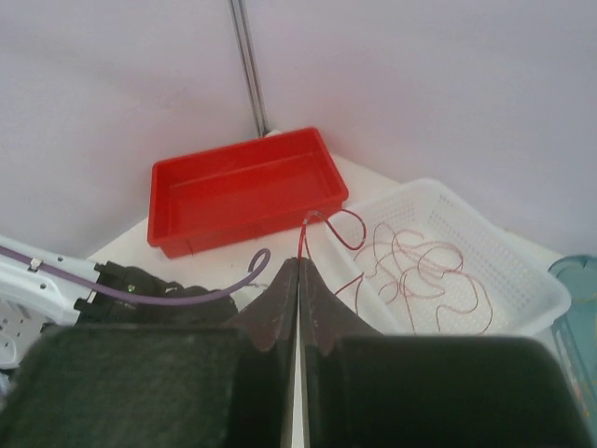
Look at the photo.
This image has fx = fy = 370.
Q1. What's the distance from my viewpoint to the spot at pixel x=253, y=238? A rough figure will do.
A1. 82 centimeters

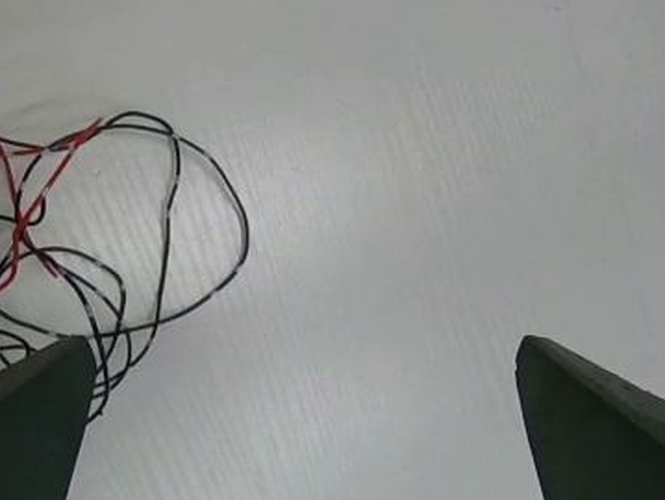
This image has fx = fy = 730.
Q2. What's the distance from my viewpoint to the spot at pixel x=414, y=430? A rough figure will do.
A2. 31 centimeters

